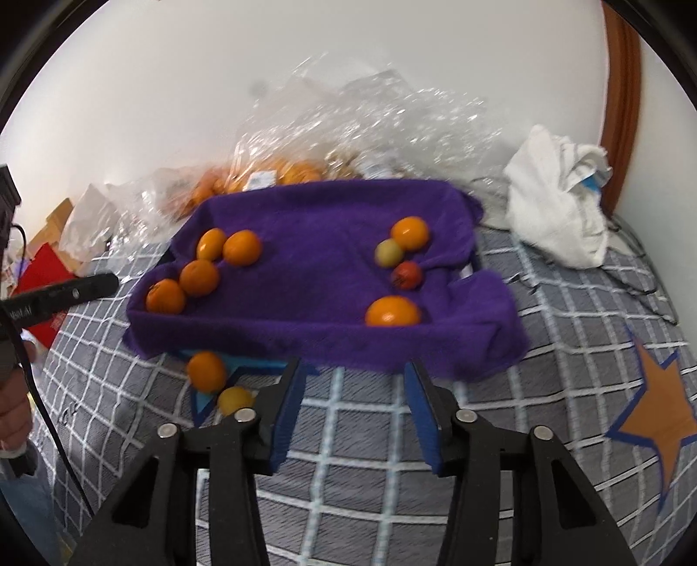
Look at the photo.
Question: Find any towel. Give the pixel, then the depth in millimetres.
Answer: (312, 261), 258 millimetres

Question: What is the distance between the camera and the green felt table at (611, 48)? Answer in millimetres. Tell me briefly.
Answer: I'd need a view that shows the green felt table, and this one doesn't.

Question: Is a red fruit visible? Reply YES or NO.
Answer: YES.

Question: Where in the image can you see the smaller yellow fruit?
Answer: (235, 399)

